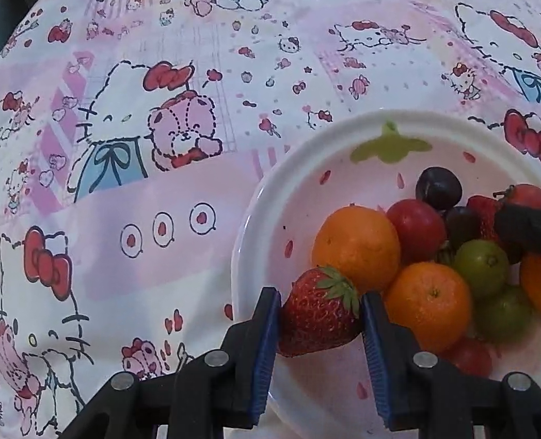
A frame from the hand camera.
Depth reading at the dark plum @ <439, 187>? 16 cm.
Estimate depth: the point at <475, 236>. 14 cm.
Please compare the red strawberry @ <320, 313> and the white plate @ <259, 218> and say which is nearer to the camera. The red strawberry.
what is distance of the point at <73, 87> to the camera 21 cm.
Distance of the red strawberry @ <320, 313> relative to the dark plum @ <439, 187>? 10 cm.
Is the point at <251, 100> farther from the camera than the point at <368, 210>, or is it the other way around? The point at <251, 100>.
